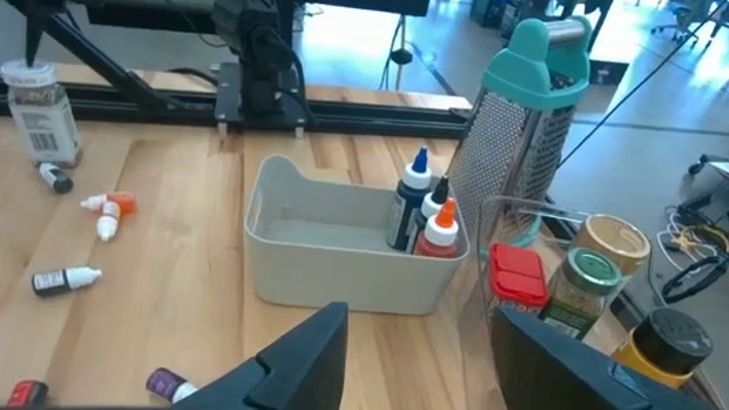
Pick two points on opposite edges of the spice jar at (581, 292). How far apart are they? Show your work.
True span ≈ 4.8 cm
Edge pixels: (553, 275), (605, 308)
Apparent span = √((605 − 553)² + (308 − 275)²) = 62 px
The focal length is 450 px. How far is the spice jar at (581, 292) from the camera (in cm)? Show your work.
Distance = focal length × true span ÷ apparent span = 450 × 4.8 ÷ 62 = 34.8 cm
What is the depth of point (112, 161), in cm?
53.3
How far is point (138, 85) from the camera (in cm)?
58.6
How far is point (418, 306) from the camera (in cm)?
42.1
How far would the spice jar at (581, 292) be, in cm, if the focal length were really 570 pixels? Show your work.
Distance = focal length × true span ÷ apparent span = 570 × 4.8 ÷ 62 = 44.1 cm
